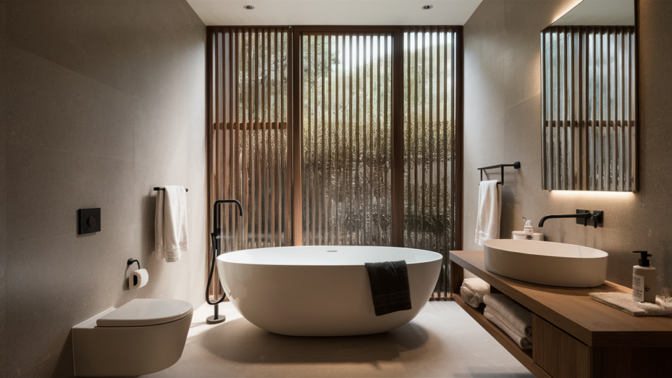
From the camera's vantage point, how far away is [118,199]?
2246mm

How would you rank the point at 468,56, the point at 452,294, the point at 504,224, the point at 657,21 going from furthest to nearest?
1. the point at 468,56
2. the point at 504,224
3. the point at 452,294
4. the point at 657,21

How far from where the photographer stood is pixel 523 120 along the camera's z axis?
2.54 m

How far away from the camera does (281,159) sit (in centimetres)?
362

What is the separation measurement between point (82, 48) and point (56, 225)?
3.12ft

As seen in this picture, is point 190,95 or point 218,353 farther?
point 190,95

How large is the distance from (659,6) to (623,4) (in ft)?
0.66

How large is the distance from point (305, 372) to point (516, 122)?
226 centimetres

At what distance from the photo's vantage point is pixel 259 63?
3.65 metres

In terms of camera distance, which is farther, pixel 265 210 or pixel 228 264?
pixel 265 210

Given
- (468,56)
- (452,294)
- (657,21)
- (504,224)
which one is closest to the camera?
(657,21)

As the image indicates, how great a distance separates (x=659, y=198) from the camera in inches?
58.1

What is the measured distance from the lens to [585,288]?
4.97 ft

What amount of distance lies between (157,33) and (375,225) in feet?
8.24

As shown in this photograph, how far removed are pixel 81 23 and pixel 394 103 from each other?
103 inches

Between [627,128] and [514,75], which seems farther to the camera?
[514,75]

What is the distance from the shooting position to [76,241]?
6.20ft

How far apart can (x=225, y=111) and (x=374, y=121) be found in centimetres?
151

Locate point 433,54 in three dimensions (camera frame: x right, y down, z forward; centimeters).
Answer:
(100, -138, 368)

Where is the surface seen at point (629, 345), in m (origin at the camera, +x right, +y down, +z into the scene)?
(0.86, 0.46, 1.06)

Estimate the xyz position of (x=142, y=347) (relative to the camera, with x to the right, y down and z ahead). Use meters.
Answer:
(-1.00, 0.81, 1.85)

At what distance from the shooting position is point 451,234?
3674 mm

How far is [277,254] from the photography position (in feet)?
11.0
